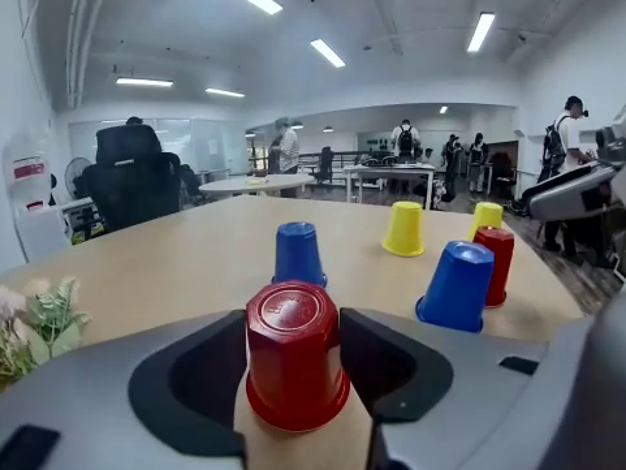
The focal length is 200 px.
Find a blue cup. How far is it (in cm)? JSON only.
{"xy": [296, 251], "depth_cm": 21.5}
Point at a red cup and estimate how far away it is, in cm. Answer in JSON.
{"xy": [296, 380], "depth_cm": 8.7}
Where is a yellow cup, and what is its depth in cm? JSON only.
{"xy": [402, 240], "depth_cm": 29.4}
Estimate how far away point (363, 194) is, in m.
4.410
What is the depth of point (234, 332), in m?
0.081
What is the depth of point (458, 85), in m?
3.196
